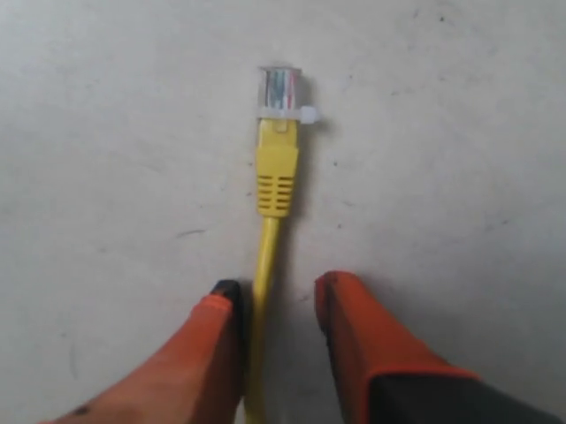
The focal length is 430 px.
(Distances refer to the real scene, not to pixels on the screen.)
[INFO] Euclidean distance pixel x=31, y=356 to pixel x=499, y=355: 14 centimetres
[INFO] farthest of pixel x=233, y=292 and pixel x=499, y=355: pixel x=499, y=355
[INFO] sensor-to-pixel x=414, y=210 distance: 13 centimetres
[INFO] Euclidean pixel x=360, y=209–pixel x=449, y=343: 5 centimetres
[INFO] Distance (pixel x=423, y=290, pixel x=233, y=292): 6 centimetres
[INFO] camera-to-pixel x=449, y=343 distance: 13 centimetres
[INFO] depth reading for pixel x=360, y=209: 12 centimetres
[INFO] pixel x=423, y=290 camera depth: 13 centimetres
